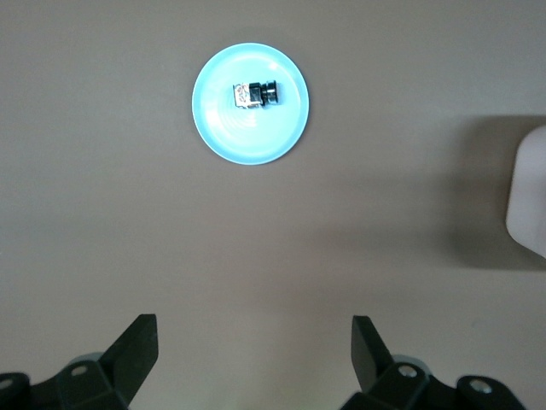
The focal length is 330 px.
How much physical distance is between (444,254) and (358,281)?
0.15m

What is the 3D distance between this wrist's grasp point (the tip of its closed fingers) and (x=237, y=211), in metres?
0.42

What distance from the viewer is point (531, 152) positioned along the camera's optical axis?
485mm

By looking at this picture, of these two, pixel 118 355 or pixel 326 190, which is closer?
pixel 118 355

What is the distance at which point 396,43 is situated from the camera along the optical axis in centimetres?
50.8

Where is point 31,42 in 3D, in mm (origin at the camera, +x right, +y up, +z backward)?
(-395, 270, -533)

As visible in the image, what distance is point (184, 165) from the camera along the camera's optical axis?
1.841 ft

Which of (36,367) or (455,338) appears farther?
(36,367)

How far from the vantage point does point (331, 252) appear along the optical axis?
580 mm

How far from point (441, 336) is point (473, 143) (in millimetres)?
346

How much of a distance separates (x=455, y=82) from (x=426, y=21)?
10.3 centimetres

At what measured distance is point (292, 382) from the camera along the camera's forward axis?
2.081 ft

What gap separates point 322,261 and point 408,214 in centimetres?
16.7

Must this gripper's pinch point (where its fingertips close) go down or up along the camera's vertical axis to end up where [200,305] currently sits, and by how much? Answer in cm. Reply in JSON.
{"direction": "down", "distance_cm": 11.7}

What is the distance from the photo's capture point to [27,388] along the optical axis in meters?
0.10

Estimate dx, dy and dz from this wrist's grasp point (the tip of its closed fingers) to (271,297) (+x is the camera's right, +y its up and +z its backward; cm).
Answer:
(0.3, -9.9, -43.7)

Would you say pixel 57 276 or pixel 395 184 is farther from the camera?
pixel 57 276

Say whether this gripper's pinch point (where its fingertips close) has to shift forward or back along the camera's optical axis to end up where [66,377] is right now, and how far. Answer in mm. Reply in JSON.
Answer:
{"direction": "back", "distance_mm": 63}

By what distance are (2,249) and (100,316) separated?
0.22 m

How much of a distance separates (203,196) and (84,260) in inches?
10.11

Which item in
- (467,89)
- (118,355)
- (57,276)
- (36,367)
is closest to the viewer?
(118,355)

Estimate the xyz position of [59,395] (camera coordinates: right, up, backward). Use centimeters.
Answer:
(-6.3, -5.4, -9.5)

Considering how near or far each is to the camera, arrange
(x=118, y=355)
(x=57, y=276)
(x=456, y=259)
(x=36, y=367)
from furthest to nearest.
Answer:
(x=36, y=367) > (x=57, y=276) > (x=456, y=259) > (x=118, y=355)

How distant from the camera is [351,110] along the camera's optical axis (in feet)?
1.74

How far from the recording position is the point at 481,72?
51.1 centimetres

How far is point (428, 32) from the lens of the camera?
1.651ft

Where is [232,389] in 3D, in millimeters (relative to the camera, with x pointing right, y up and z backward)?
(-85, -353, -643)
